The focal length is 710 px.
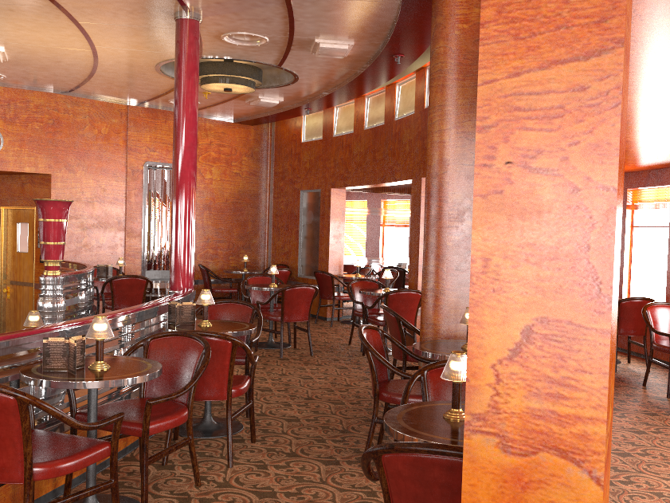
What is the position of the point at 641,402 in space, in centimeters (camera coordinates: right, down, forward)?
(268, 132, 610)

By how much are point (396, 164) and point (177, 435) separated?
522 cm

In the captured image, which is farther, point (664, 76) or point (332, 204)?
point (332, 204)

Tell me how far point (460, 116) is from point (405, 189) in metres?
6.90

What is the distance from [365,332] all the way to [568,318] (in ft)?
10.5

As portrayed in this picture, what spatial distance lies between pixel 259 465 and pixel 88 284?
15.8 feet

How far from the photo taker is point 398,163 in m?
8.90

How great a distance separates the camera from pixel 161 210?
11.2 metres

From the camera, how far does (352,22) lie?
6113mm

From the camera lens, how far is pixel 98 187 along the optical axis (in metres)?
10.3

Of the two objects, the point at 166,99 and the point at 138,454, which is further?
the point at 166,99

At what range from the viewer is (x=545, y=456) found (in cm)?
133

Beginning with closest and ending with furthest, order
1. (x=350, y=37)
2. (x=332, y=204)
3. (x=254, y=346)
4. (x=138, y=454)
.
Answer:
(x=138, y=454), (x=350, y=37), (x=254, y=346), (x=332, y=204)

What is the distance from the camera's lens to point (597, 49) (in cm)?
128

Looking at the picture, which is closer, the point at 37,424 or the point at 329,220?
the point at 37,424

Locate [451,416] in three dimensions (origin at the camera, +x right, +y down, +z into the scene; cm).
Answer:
(44, 62, 264)

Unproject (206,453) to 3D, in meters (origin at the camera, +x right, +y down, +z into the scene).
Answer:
(-0.80, 1.26, 4.42)

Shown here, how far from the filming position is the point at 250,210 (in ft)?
40.3

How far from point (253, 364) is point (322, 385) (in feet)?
7.00

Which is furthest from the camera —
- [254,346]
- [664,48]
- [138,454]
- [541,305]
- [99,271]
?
[99,271]

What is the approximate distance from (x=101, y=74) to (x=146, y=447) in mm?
6419

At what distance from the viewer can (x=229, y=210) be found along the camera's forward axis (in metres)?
12.0

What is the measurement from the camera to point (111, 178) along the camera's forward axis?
10.5 metres
